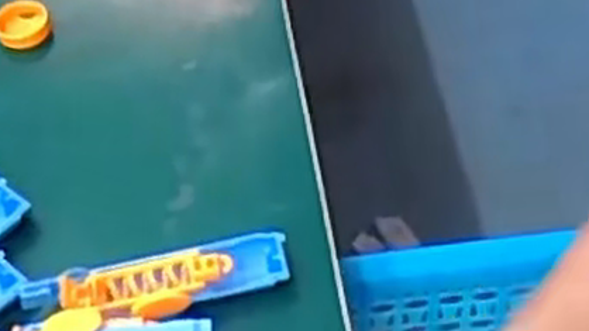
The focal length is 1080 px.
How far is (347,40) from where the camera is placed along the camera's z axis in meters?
1.35

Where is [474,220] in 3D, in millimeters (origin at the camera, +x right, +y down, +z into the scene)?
(206, 63, 1233)

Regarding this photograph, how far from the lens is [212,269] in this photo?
12.76 inches

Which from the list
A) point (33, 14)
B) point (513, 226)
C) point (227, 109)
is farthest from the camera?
point (513, 226)

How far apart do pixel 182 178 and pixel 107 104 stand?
0.141 feet

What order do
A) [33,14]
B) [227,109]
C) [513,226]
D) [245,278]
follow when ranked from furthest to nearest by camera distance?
[513,226]
[33,14]
[227,109]
[245,278]

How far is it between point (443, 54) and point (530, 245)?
101.3cm

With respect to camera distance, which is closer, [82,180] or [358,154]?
[82,180]

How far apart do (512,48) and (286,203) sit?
3.532 feet

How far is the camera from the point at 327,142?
1.26 meters

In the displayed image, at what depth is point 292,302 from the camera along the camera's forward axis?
13.06 inches

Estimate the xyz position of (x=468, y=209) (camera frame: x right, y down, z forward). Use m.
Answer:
(0.201, 0.051, 1.239)

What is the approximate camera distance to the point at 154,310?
0.32 metres

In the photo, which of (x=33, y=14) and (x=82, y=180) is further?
(x=33, y=14)

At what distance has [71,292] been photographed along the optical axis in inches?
12.61

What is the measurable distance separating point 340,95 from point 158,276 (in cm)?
98.9

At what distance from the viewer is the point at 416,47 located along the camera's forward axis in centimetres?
136.8

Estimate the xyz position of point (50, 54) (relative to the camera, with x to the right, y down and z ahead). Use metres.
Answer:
(-0.089, -0.041, 0.407)

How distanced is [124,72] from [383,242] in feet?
2.76

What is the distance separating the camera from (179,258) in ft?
1.07

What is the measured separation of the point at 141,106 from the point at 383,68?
978mm

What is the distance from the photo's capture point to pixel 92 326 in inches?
12.20

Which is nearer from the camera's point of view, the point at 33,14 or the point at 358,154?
the point at 33,14
